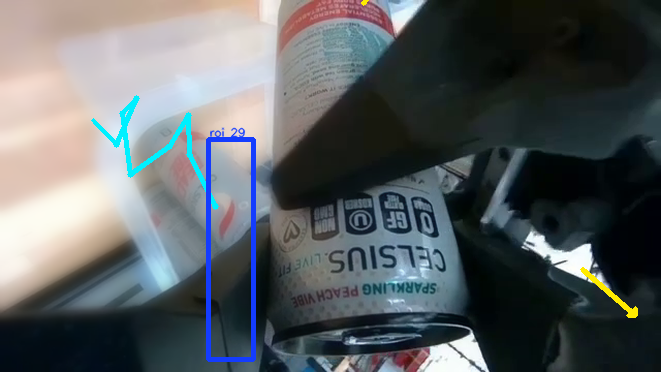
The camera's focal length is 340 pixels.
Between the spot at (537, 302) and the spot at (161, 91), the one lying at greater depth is the spot at (161, 91).
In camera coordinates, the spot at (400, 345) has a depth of 9.8 centimetres.
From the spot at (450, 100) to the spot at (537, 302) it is 4.5 centimetres.
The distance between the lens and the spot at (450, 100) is 7.7 centimetres.
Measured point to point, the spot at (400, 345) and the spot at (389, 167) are 5.5 centimetres apart.
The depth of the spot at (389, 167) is 8.0 centimetres.
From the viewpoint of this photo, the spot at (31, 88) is 22.6 centimetres away.
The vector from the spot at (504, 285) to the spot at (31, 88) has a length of 29.6 centimetres.
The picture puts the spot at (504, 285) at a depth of 7.5 centimetres.
